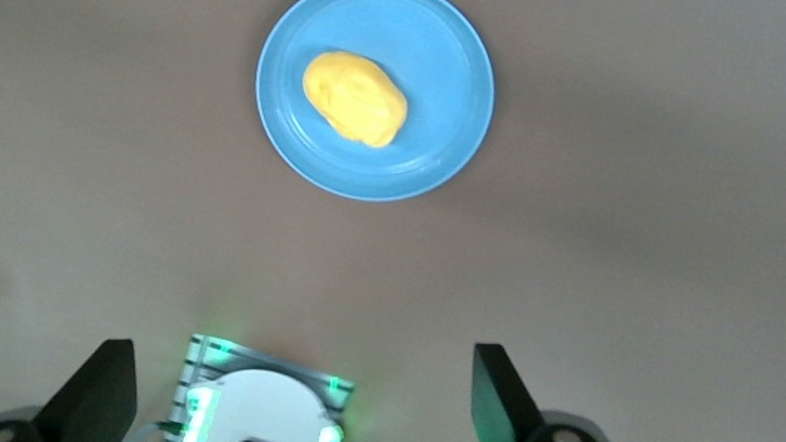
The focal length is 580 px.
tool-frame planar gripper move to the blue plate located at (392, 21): Right by 1.9 inches; up by 4.9 inches
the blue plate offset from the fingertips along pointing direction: 12.4 inches
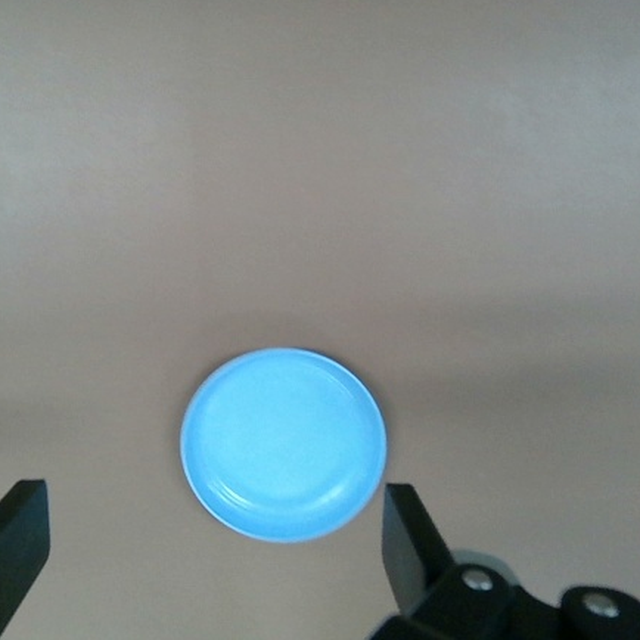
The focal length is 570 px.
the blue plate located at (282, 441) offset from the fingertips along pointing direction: 15.2 inches
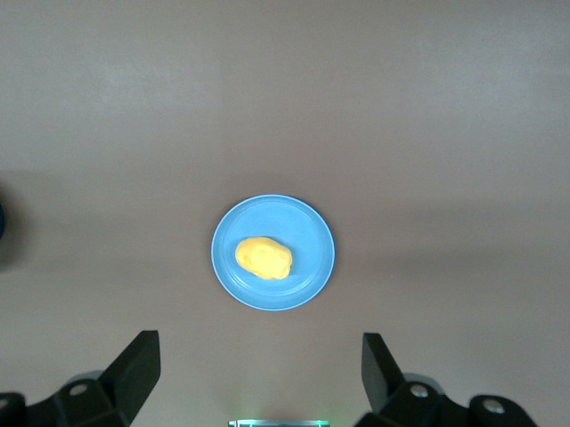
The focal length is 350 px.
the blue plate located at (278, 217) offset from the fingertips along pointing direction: 15.5 inches
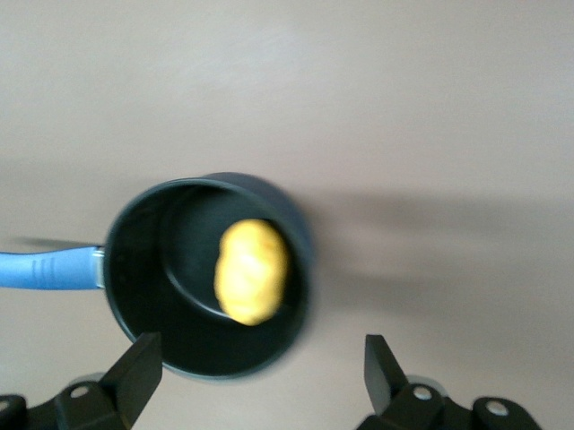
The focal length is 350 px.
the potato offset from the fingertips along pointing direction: 4.6 inches
